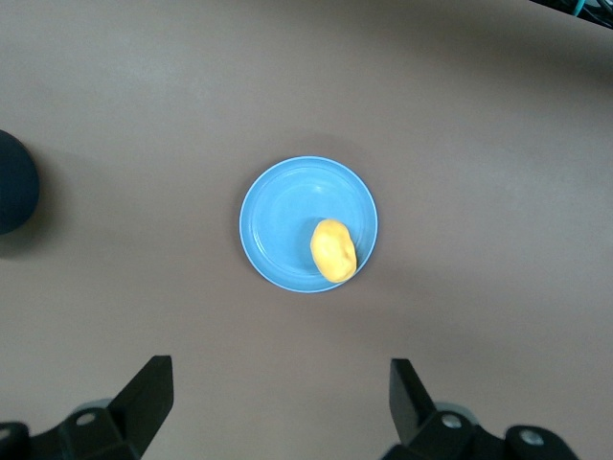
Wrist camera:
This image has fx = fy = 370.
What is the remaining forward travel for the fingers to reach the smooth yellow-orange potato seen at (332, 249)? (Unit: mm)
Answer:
343 millimeters.
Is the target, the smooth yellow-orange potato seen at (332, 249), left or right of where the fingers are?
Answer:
Right.
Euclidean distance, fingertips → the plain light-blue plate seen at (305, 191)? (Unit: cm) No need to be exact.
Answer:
40 centimeters.
